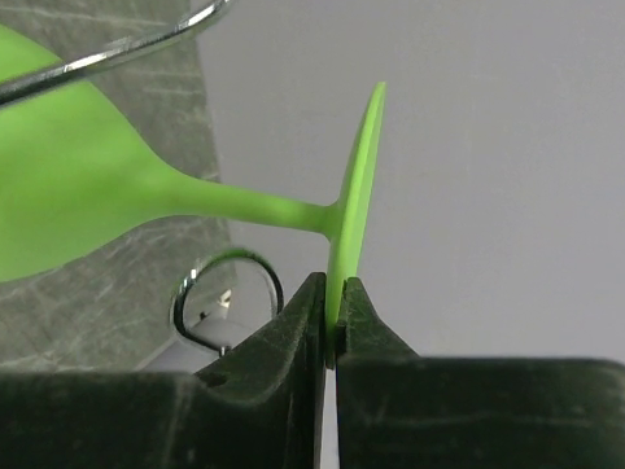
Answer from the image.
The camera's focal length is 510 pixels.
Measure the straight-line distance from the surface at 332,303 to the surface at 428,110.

32.8 centimetres

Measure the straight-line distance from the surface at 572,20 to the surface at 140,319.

49.5 centimetres

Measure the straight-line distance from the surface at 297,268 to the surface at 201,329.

17.4 centimetres

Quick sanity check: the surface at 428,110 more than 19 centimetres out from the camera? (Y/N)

Y

